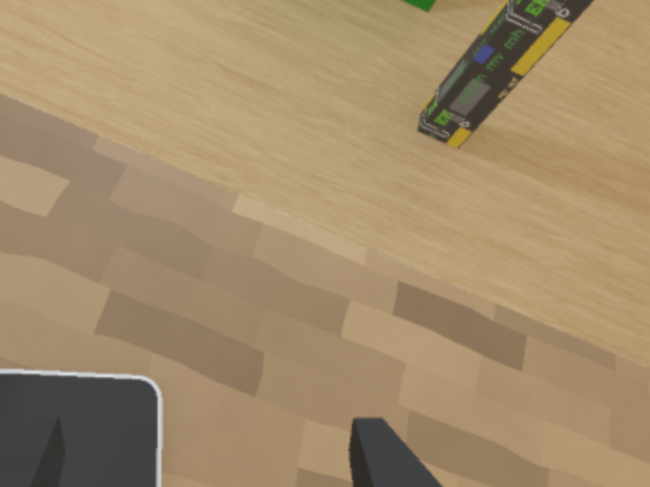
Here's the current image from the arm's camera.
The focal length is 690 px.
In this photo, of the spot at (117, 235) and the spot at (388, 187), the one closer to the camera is the spot at (117, 235).
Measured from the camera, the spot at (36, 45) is 1.46m away.
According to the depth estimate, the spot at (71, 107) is 1.41m from the camera.
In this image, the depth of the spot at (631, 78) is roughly 2.24m.
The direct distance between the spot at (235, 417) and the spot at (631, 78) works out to 2.25m.
